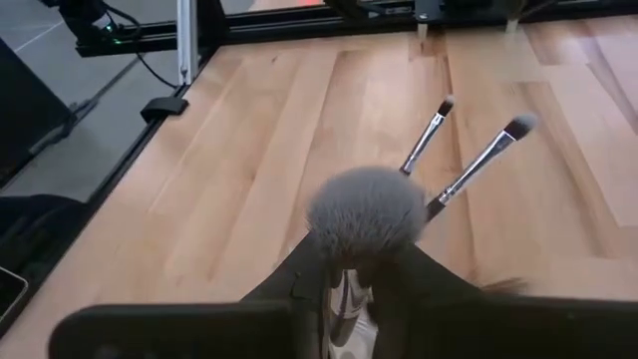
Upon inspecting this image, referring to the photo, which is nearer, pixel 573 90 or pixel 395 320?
pixel 395 320

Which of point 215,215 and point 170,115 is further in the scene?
point 170,115

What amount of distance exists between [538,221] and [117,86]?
2.666 meters

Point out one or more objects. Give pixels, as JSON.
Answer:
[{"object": "fluffy-tipped brush", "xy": [366, 215]}]

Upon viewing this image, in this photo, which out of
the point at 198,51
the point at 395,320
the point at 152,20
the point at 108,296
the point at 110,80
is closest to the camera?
the point at 395,320

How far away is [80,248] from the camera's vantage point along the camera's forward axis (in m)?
0.279

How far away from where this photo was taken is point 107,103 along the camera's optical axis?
2139 millimetres

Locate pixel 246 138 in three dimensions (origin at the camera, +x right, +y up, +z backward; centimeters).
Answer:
(-7.4, 4.5, -34.3)

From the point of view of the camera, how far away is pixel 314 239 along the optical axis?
0.089 metres

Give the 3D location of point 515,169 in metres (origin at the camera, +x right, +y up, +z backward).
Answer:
(0.161, 0.010, -0.260)

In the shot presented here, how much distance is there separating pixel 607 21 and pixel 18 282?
638 mm

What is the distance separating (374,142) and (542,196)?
142mm

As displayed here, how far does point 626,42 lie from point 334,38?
1.091 ft

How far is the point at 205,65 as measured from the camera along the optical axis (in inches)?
18.45

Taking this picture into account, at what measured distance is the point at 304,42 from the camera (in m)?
0.466

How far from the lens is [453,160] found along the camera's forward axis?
278 millimetres

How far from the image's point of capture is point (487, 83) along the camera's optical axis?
338mm

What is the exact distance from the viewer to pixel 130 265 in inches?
10.19
